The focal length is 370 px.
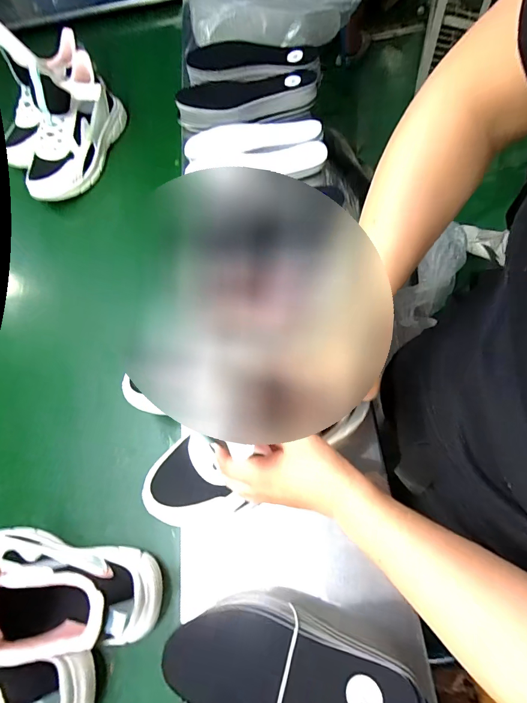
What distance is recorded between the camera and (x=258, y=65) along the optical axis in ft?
2.141

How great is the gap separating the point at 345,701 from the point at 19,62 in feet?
3.146

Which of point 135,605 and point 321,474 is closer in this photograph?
point 321,474

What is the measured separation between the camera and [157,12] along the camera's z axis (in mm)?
921

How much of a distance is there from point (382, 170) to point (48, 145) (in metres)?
0.639

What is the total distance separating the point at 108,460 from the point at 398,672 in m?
0.388

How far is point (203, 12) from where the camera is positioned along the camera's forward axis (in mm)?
677

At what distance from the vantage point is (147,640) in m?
0.397

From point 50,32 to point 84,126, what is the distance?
54.7cm

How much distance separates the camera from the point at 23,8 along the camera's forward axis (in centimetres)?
189.4

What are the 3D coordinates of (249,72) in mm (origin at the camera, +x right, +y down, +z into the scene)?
(-24, -495, 657)

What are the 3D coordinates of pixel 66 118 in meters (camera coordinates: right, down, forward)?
(-0.340, -0.403, 0.639)

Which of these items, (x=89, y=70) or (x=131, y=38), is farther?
(x=131, y=38)

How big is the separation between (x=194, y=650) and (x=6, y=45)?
2.928 feet

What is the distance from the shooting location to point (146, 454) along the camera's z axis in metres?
0.489

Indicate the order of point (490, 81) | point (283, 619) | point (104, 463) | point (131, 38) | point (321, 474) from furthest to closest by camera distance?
point (131, 38) → point (104, 463) → point (283, 619) → point (321, 474) → point (490, 81)

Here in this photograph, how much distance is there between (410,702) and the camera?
11.50 inches

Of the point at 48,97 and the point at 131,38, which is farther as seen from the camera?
the point at 131,38

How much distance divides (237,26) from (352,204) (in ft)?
1.630

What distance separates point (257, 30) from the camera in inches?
27.30

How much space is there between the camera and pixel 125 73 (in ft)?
3.541

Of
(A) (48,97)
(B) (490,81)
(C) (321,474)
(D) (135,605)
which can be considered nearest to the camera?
(B) (490,81)

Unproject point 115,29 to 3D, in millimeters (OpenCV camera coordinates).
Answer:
(-383, -833, 959)
